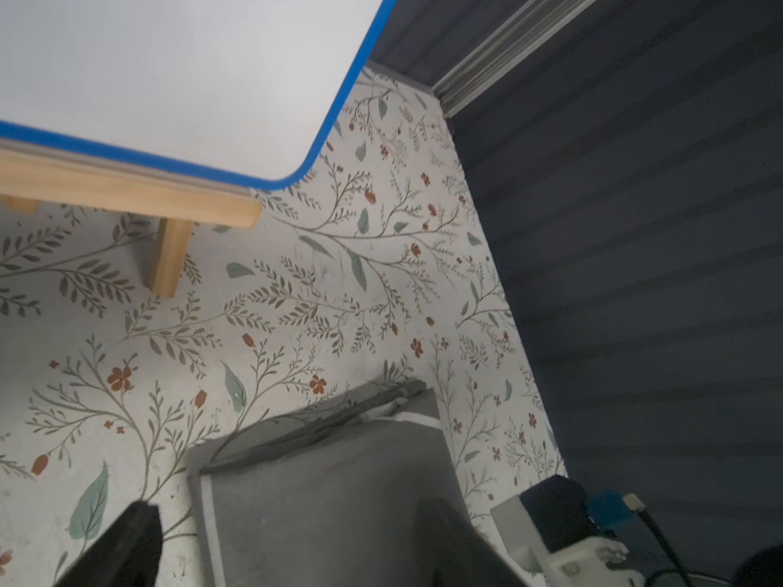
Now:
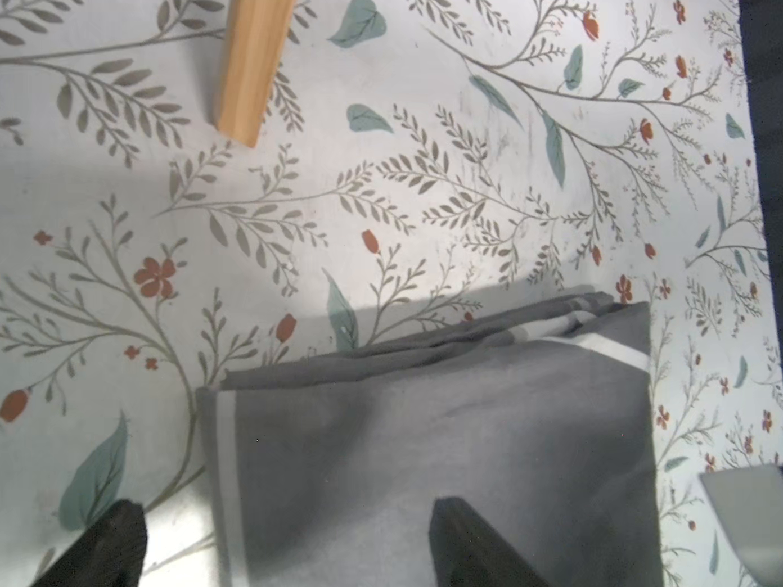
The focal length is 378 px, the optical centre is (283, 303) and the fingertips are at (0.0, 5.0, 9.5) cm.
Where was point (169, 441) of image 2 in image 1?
[133, 476]
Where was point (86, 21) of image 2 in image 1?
[73, 242]
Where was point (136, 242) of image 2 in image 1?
[107, 359]
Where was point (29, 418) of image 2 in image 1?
[49, 471]
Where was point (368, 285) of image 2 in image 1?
[249, 366]
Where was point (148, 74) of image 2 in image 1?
[109, 265]
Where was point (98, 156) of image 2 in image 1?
[83, 314]
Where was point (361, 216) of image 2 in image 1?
[241, 326]
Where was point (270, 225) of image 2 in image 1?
[186, 339]
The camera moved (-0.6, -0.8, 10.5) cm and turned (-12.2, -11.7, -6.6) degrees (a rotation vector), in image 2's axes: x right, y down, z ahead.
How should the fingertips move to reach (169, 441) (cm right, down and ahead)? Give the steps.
Match in image 1: (133, 476)
Lens distortion: small, but non-square pixels can throw off triangulation
Depth ≈ 12.0 cm
Right of the camera ≈ -3.6 cm
Down from the camera ≈ 4.1 cm
From the fingertips = (right, down, depth) − fingertips = (-3.6, 4.1, 12.0) − (0.0, 5.0, 9.5) = (-3.6, -0.9, 2.5) cm
Would closing now pinch that exact spot? no
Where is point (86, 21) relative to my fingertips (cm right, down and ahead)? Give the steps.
Match in image 1: (73, 242)
Lens distortion: small
Without the rotation = (73, 242) rotated by (12.2, 11.7, 6.6) degrees = (168, 145)
Parallax in y = 145 − 21 = 124 px
Pixels from centre = 145 − 303 = -158 px
Depth = (focal length × move down − pixels from centre × move ahead) / parallax = (378 × (-0.8) − (-158) × 10.5) / 124 = (-302.4 − (-1659)) / 124 = 1356.6 / 124 = 10.9 cm
Right of the camera ≈ -5.6 cm
Down from the camera ≈ -7.6 cm
From the fingertips = (right, down, depth) − fingertips = (-5.6, -7.6, 10.9) − (0.0, 5.0, 9.5) = (-5.6, -12.6, 1.4) cm
Would closing now pinch that exact spot? no
